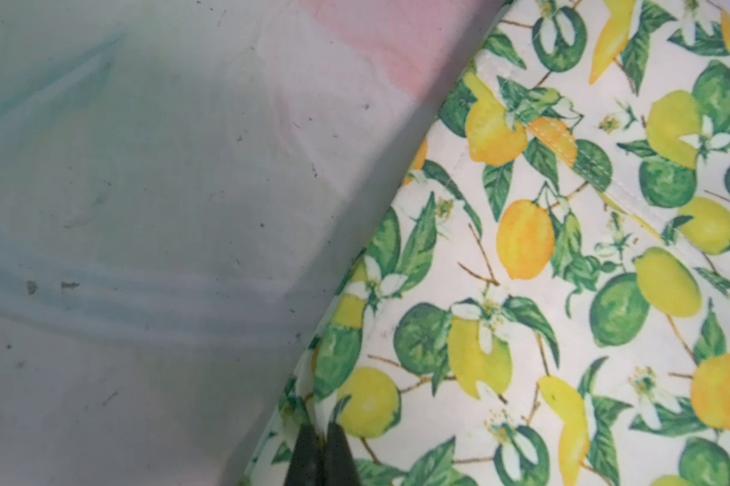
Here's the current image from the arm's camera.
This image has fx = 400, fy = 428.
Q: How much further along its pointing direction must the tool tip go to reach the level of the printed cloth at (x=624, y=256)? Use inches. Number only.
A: 2.0
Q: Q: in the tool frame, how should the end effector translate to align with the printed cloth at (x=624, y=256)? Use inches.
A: right 4.1, up 0.4
